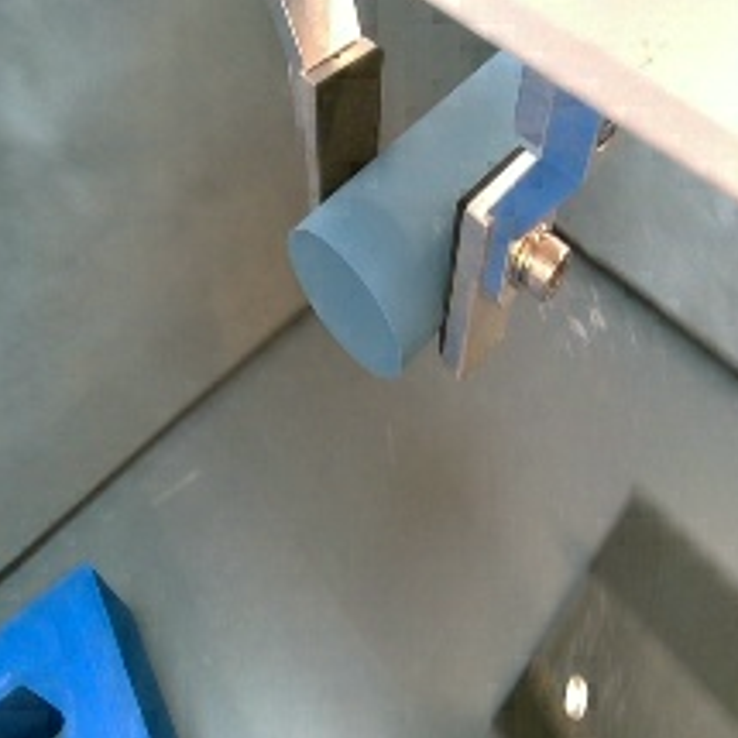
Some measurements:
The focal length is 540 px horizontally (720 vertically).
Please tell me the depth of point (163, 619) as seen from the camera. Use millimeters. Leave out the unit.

270

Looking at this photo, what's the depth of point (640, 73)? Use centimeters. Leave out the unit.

6.4

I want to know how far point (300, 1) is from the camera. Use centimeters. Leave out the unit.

13.0

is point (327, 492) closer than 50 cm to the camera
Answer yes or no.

Yes

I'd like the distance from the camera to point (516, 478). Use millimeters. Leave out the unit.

305

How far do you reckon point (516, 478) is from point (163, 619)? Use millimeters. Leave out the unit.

198

